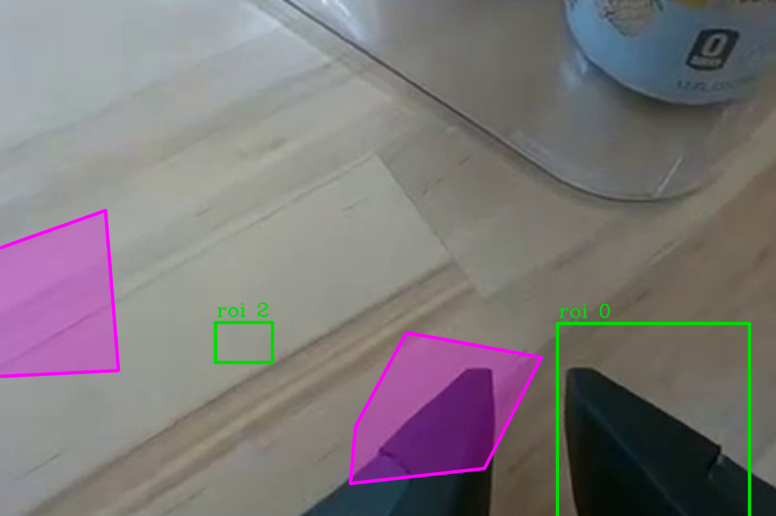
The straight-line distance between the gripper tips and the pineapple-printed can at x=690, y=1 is 0.077 m.
